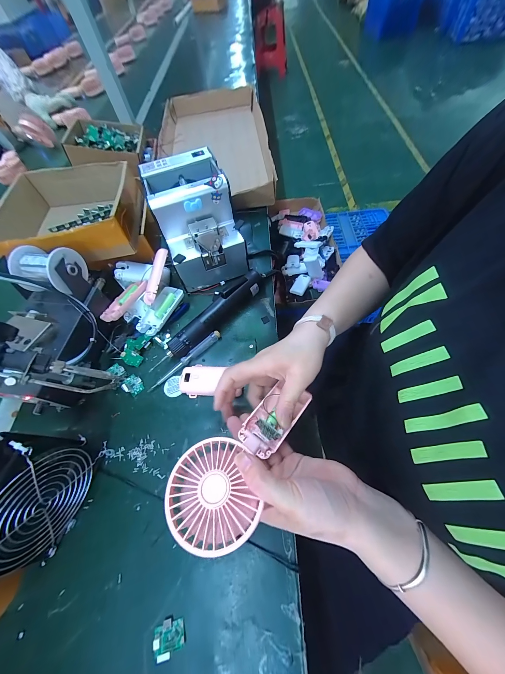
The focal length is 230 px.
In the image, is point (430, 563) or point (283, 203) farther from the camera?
point (283, 203)

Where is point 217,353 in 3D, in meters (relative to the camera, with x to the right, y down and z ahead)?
(-0.057, 0.028, 0.382)

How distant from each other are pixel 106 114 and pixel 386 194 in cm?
165.5

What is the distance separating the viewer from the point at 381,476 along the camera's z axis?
246 mm

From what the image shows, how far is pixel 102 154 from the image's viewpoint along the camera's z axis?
530 mm

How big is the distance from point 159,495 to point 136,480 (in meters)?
0.038

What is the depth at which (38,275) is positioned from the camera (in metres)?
0.333

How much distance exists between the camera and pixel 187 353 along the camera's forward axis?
375 mm

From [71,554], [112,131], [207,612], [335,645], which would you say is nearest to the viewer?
[207,612]

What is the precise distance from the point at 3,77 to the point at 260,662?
1.525 meters

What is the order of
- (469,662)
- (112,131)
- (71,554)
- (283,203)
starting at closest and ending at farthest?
(469,662) → (71,554) → (112,131) → (283,203)

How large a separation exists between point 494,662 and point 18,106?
1.621 meters

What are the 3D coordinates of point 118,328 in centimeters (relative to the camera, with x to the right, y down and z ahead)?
(-24.0, -1.4, 42.0)

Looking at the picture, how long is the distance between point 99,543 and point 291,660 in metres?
0.237

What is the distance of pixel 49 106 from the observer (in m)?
0.815

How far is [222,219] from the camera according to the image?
0.397 metres

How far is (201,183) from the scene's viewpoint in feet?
1.161

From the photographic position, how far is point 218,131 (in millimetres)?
815

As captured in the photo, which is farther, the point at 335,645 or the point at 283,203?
the point at 283,203

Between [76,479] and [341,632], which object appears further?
[341,632]

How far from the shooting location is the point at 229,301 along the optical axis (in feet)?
1.275

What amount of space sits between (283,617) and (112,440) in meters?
0.286

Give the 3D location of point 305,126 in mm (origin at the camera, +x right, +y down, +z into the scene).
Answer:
(476, -1899, 2112)
